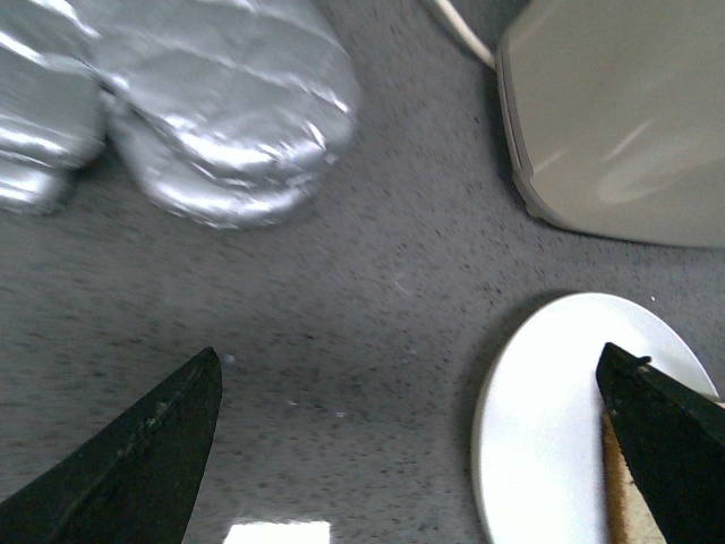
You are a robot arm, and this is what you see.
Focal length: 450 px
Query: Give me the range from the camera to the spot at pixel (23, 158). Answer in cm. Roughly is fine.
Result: 15 cm
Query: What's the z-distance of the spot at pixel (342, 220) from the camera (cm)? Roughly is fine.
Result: 24 cm
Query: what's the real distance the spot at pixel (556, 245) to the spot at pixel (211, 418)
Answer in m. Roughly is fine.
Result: 0.26 m
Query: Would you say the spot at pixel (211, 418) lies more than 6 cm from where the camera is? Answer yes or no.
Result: yes
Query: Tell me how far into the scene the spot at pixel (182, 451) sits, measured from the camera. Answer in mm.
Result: 83 mm
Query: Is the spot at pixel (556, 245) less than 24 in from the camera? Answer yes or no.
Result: yes
